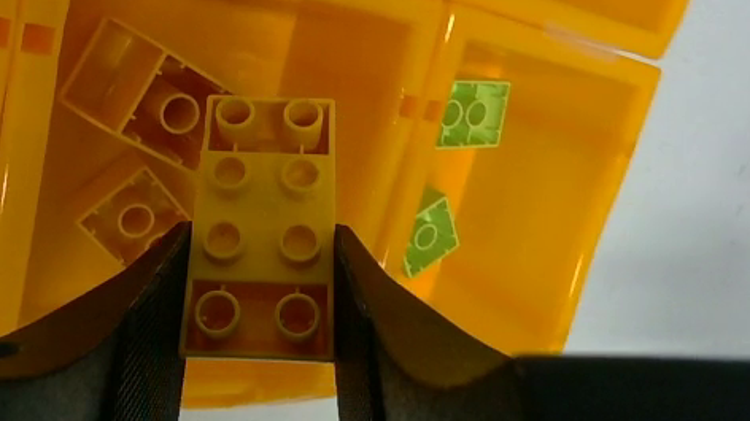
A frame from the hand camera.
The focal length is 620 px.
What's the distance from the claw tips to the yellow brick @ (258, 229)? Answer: approx 1.3 centimetres
